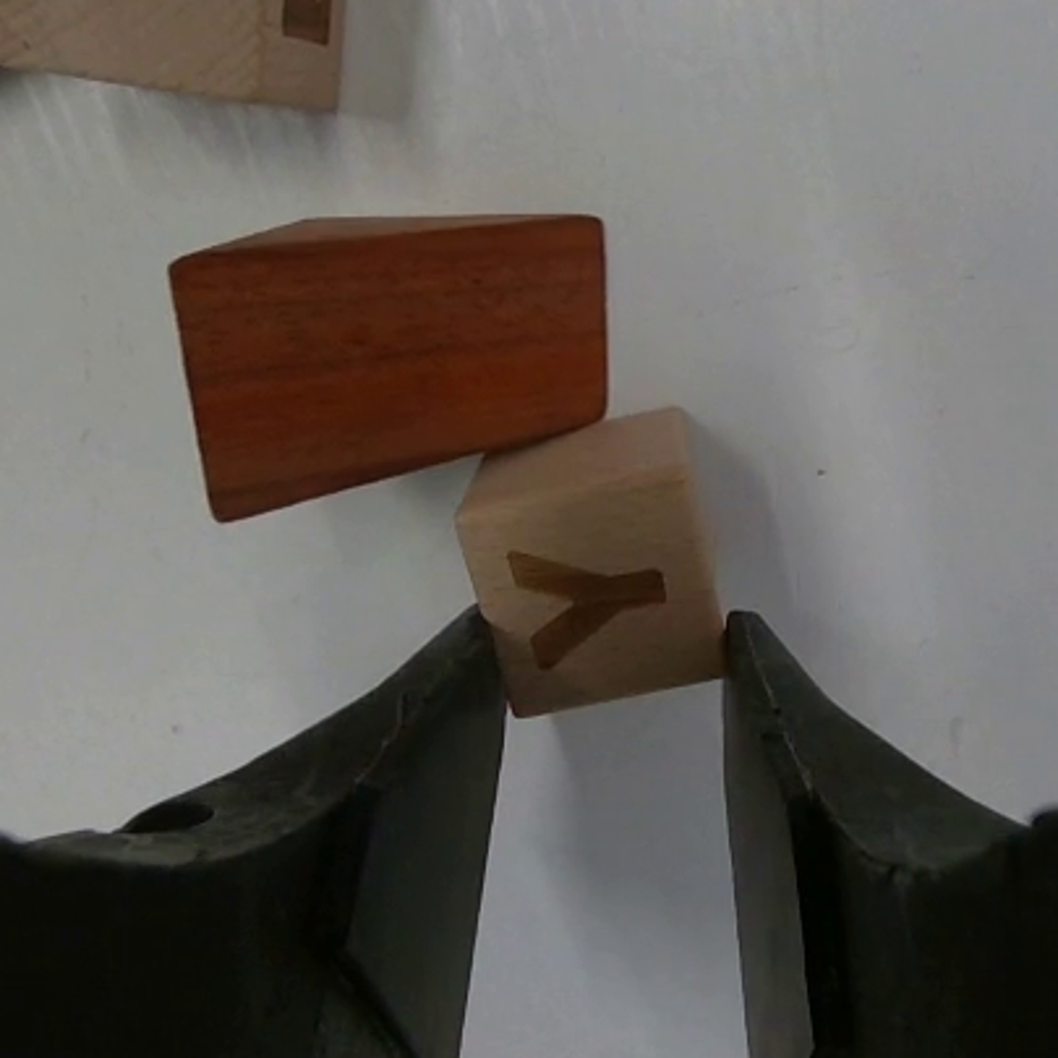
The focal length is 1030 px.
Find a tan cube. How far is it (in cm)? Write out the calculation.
Position in the image: (581, 529)
Opposite edges: (564, 438), (617, 697)
Apparent span = √((617 - 564)² + (697 - 438)²) = 264 px
Real span ≈ 3.5 cm
Distance = focal length · real span / apparent span = 1030 · 3.5 / 264 = 13.7 cm
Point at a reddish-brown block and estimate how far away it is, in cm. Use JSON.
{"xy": [359, 351], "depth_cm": 12.0}
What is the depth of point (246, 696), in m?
0.169
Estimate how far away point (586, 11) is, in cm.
13.3
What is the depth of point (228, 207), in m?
0.142
